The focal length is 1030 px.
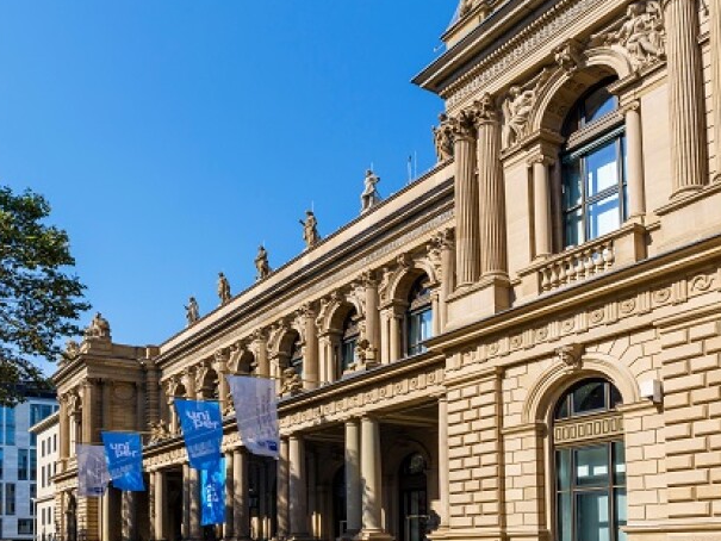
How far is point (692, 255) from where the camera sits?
19.3m

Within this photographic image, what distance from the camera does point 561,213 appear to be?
2481 cm

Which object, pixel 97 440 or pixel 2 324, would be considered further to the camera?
pixel 97 440

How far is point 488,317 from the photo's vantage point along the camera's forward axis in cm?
2458

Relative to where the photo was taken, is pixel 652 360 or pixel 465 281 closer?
pixel 652 360

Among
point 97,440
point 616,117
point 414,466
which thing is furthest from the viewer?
point 97,440

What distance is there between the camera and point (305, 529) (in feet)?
132

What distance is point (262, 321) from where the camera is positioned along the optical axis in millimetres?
48501

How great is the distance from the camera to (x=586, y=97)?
2474cm

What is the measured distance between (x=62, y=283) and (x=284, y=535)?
1636cm

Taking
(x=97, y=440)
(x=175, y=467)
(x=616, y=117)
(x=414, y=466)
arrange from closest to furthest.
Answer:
1. (x=616, y=117)
2. (x=414, y=466)
3. (x=175, y=467)
4. (x=97, y=440)

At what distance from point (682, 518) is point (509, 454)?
5.64 metres

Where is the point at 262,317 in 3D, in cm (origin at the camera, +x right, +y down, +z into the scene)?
(-459, 221, 4850)

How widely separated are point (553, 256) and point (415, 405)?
10.8m

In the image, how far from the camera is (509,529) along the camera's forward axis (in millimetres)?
23853

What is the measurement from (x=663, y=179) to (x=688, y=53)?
8.56 feet

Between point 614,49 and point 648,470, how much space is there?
944cm

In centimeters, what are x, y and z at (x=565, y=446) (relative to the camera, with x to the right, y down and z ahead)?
(460, 394, 2303)

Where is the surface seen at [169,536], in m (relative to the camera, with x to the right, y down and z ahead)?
(-10.19, 14.24, 55.23)

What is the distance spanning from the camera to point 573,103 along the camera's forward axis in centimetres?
2494

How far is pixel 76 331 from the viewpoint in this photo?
102 ft

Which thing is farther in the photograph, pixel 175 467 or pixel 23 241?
pixel 175 467

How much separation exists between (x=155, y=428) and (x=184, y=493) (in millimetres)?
6398
